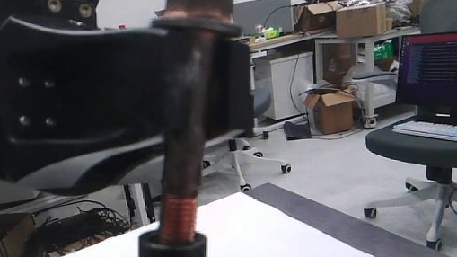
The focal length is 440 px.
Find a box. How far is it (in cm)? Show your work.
Location: (358, 21)
Edges: (359, 5), (363, 35)
Size in pixels = sqrt((363 - 359)^2 + (35 - 5)^2) = 30 px
True size: about 21.5 cm
Depth = focal length * true size / size in pixels = 440 * 21.5 / 30 = 315.3 cm
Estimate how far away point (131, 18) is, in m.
3.672
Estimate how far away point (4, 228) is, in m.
2.213
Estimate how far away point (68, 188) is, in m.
0.148
